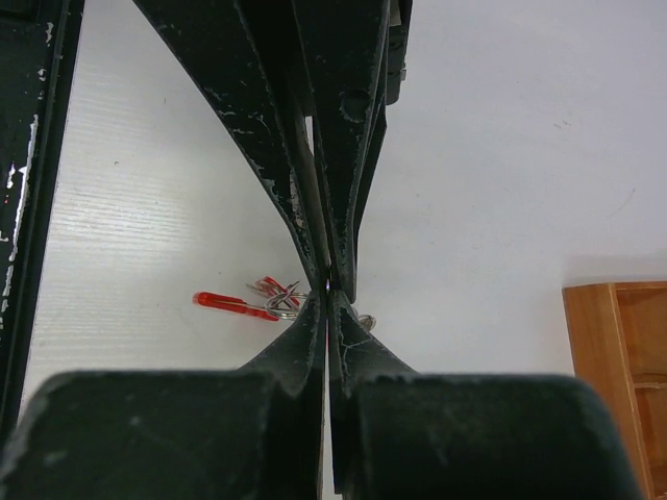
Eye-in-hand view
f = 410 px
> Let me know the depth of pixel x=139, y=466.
2.9 centimetres
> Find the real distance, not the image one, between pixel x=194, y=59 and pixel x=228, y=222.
20.5 centimetres
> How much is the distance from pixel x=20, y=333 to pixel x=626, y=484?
29.4 centimetres
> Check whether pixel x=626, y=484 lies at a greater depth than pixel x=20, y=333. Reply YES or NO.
NO
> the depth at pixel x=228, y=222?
29.2 centimetres
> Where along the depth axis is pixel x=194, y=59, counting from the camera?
9.2 centimetres
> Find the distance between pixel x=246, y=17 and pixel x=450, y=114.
33.2 centimetres
